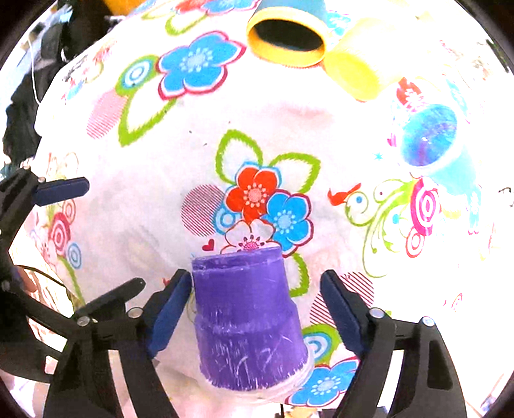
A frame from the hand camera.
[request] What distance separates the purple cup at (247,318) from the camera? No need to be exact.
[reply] approximately 84 millimeters
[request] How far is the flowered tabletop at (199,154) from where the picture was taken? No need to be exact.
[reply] approximately 139 millimeters
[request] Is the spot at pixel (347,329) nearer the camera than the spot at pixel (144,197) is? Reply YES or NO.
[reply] YES
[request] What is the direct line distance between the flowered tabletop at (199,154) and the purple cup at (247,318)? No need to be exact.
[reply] approximately 116 millimeters
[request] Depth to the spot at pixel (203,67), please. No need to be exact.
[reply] approximately 136 millimeters
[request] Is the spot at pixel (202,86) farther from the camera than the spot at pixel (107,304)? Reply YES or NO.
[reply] YES
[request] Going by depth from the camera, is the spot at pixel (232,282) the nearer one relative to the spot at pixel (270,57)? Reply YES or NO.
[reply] YES
